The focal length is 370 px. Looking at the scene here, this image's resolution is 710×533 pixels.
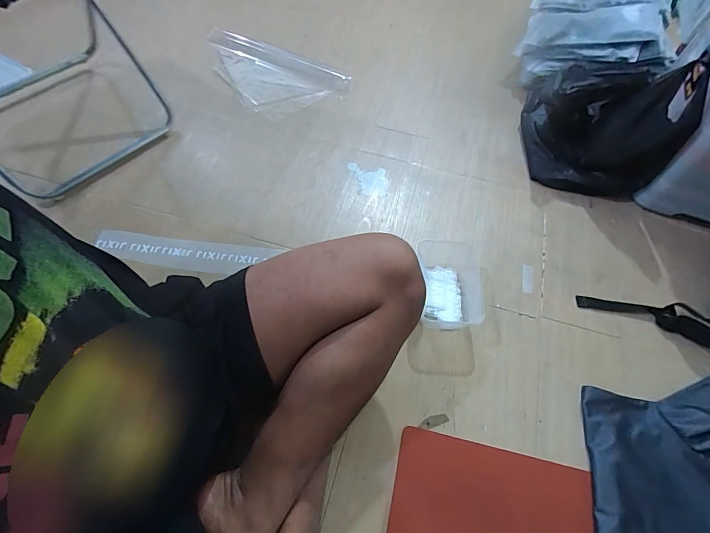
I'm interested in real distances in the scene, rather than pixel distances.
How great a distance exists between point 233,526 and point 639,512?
58.6cm

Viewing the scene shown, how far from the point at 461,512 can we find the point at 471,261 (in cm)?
45.1

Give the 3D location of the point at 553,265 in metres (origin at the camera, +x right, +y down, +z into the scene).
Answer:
(0.425, -0.002, 0.801)

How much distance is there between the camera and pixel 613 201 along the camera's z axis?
90.0 centimetres

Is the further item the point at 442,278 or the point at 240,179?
the point at 240,179

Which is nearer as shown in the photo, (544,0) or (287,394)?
(287,394)

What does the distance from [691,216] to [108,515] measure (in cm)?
116.2

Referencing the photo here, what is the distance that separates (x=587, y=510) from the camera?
0.564 m

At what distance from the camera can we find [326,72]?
107.3 centimetres

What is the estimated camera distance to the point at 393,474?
58.1 centimetres

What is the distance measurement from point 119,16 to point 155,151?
670mm

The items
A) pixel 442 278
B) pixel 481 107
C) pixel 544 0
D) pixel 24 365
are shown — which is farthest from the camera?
pixel 544 0

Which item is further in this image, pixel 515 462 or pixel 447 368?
pixel 447 368

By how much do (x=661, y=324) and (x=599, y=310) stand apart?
119mm

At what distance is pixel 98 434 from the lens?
0.900 ft

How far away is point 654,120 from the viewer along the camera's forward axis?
0.759m

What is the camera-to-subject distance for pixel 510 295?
756 millimetres

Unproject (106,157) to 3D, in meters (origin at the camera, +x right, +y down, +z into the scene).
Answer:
(-0.610, -0.267, 0.916)

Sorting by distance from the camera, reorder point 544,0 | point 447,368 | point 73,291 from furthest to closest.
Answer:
point 544,0 > point 447,368 > point 73,291

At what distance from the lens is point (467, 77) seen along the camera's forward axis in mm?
1200

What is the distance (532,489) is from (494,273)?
38.5 centimetres

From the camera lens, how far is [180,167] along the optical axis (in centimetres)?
92.8

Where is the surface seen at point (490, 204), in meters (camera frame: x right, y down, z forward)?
(0.318, -0.145, 0.877)
